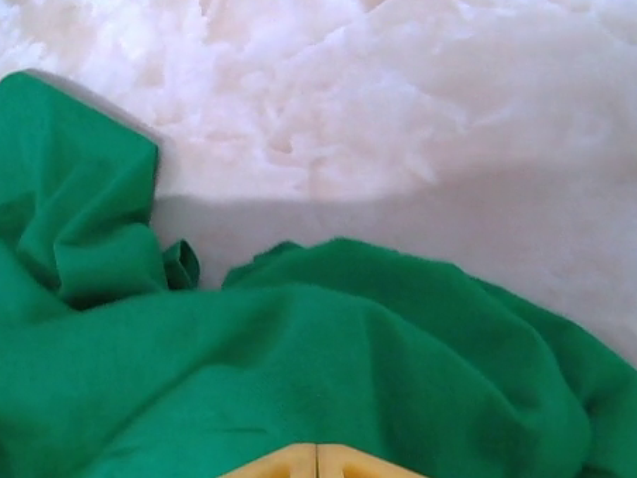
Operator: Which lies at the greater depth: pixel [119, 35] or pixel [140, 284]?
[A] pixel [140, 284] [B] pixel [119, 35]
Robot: [B] pixel [119, 35]
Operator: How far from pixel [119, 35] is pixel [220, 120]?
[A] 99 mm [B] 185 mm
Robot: [A] 99 mm
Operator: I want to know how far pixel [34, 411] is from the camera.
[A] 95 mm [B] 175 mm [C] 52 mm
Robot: [B] 175 mm
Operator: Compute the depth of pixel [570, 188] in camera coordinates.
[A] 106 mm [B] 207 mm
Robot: [B] 207 mm
